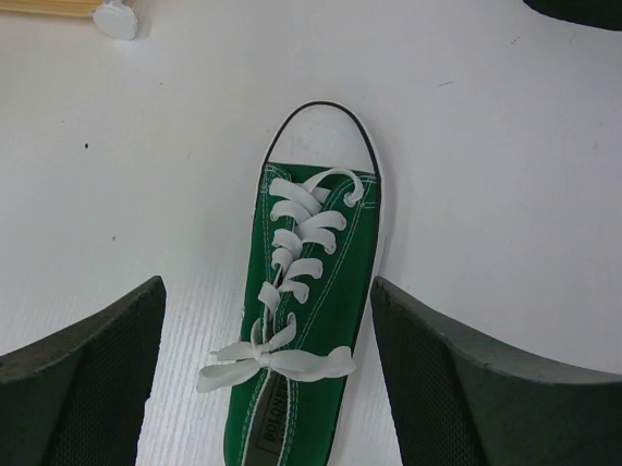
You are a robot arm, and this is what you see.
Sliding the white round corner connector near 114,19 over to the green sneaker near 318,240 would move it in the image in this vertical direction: down.
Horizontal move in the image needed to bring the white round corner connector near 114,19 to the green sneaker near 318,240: right.
